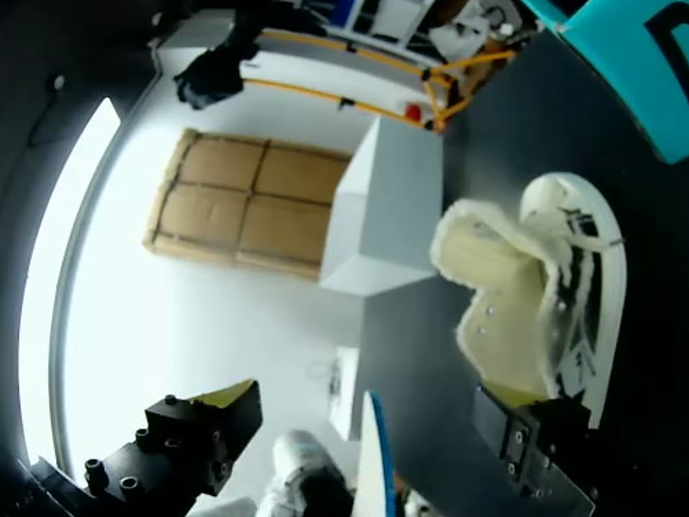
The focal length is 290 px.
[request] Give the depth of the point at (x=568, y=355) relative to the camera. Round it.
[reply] 14 cm
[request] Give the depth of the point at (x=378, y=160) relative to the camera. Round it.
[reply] 48 cm
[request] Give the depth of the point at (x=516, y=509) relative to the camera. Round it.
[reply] 17 cm
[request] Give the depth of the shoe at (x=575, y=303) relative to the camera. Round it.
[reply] 15 cm
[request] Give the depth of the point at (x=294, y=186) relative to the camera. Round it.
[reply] 163 cm
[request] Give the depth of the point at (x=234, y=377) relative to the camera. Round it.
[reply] 141 cm
